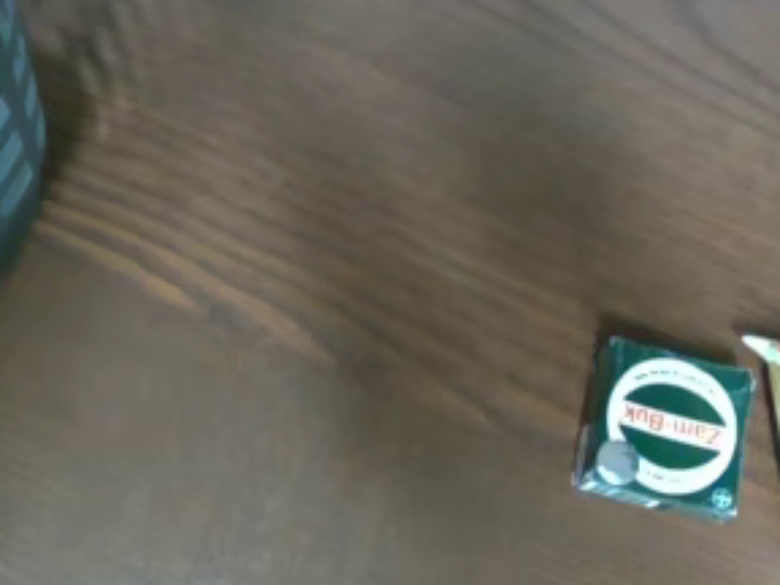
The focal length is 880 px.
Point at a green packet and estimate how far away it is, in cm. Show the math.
Position in the image: (664, 423)
Edge pixels: (587, 413), (742, 444)
Apparent span = sqrt((742 - 587)^2 + (444 - 413)^2) = 158 px
True span: about 6.4 cm
Distance = focal length * true span / apparent span = 880 * 6.4 / 158 = 35.6 cm
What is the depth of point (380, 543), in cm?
35.8
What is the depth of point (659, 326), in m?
0.40
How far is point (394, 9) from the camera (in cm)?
43.3
